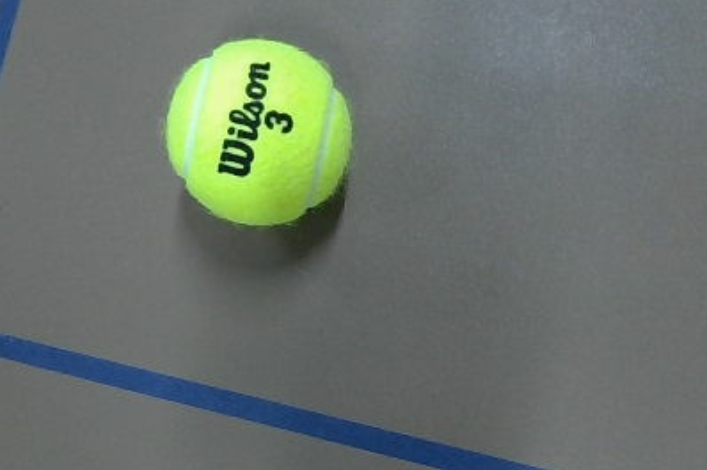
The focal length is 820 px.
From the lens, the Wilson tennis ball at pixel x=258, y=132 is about 11.1 inches away.
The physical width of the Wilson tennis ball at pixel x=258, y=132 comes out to 2.6 inches.
